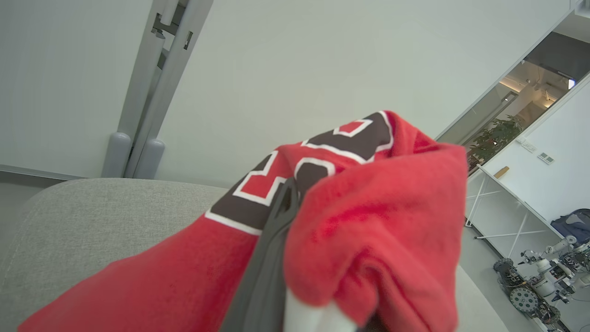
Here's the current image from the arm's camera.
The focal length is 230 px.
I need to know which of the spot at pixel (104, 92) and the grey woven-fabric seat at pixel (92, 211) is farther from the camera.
The spot at pixel (104, 92)

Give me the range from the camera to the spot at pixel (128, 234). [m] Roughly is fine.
0.24 m

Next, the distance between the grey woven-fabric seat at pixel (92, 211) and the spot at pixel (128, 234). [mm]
49 mm

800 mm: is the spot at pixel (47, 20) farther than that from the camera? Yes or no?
No

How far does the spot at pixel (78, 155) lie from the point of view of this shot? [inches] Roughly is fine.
20 in

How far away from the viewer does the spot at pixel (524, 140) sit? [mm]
2631 mm

